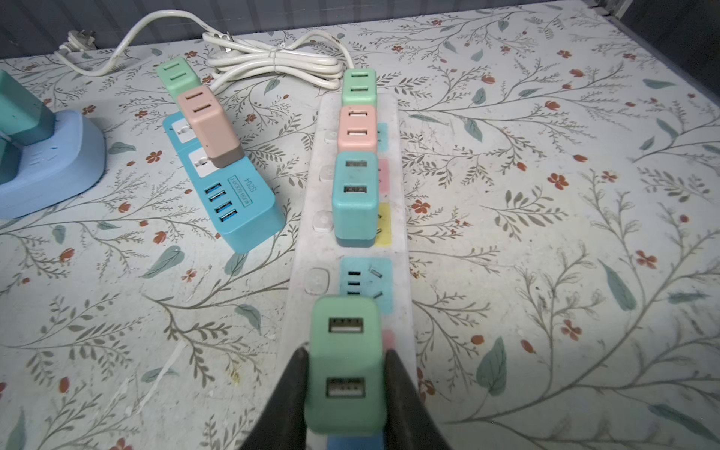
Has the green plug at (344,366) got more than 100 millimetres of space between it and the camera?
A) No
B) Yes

A) No

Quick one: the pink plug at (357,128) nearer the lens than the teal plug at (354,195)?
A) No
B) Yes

A) No

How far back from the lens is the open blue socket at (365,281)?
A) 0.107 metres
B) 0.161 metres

B) 0.161 metres

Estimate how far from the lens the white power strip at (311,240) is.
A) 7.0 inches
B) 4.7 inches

A) 7.0 inches

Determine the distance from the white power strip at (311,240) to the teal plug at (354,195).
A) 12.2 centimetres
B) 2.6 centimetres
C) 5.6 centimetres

C) 5.6 centimetres

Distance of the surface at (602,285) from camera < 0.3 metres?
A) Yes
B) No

A) Yes

